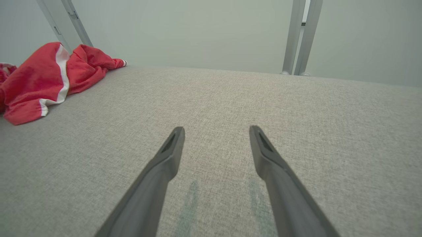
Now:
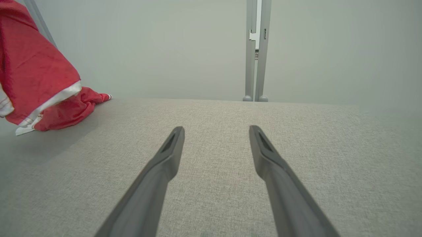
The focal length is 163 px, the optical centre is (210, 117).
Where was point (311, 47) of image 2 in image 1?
[383, 9]
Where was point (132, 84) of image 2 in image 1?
[151, 52]
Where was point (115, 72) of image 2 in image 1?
[134, 38]
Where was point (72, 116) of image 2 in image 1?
[77, 81]
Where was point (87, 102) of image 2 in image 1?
[96, 67]
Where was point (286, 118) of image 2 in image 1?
[364, 101]
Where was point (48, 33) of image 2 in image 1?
out of view
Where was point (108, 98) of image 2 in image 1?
[123, 65]
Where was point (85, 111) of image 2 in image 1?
[93, 76]
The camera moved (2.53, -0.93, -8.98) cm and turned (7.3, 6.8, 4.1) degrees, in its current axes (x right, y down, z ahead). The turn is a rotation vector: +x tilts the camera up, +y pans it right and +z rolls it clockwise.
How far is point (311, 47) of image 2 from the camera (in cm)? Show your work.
Match in image 1: (383, 9)
Lens distortion: too large to triangulate
Depth by eye ≈ 57.4 cm
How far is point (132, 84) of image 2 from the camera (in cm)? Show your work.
Match in image 1: (151, 52)
Lens distortion: small
With the camera's turn undone = (151, 52) rotated by (-7.3, -6.8, -4.1) degrees = (127, 77)
Parallax in y = 77 - 84 = -7 px, too small to triangulate
Depth by eye ≈ 83.3 cm
